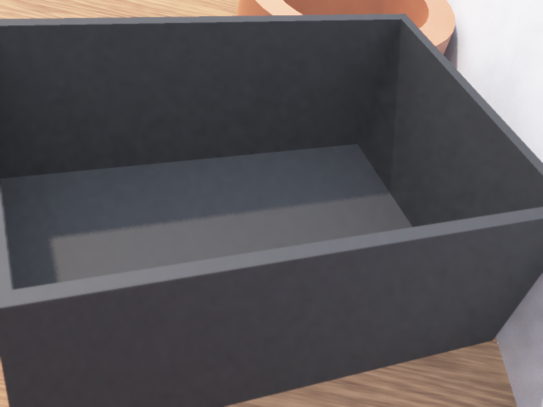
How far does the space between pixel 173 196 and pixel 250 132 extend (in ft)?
0.142

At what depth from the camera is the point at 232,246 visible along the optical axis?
24.0 cm

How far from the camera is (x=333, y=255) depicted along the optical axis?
0.160 m

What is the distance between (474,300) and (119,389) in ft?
0.364

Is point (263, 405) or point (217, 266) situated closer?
point (217, 266)

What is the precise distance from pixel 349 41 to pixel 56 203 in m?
0.126

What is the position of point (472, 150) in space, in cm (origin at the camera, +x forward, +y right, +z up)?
(22.7, 6.9, 1.8)

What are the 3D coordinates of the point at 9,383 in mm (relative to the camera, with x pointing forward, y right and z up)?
(150, -60, -41)

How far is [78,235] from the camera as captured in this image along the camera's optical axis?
230 mm

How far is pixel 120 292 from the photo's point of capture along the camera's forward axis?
141 mm

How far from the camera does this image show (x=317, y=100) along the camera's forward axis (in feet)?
0.889

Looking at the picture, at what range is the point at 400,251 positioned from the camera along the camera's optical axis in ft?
0.555

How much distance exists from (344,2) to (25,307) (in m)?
0.267

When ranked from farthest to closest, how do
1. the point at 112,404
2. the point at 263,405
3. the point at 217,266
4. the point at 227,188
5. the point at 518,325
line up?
the point at 227,188, the point at 518,325, the point at 263,405, the point at 112,404, the point at 217,266

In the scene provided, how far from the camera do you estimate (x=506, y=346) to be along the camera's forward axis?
0.749ft

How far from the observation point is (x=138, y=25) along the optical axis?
0.218m

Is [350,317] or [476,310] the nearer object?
[350,317]

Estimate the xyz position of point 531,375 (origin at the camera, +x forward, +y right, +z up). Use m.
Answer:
(0.211, 0.084, -0.055)

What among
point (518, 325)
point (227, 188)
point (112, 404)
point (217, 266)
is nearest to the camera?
point (217, 266)

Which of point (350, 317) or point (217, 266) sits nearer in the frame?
point (217, 266)

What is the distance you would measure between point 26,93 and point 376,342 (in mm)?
142

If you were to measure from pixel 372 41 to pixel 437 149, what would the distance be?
0.167 ft

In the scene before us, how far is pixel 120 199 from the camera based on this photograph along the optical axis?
0.246 metres
